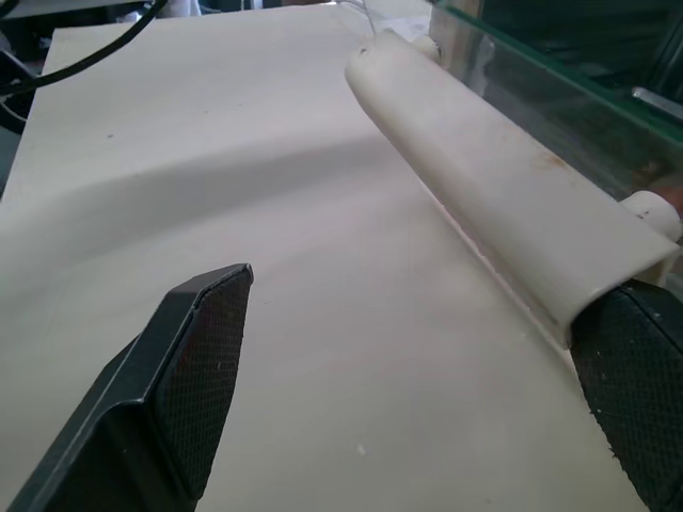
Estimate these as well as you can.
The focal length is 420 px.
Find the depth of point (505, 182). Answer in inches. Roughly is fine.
4
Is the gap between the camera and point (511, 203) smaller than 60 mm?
No
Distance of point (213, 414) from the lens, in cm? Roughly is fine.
7
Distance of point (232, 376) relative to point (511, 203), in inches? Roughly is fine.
3
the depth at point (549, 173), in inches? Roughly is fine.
4
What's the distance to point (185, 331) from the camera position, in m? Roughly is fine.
0.07
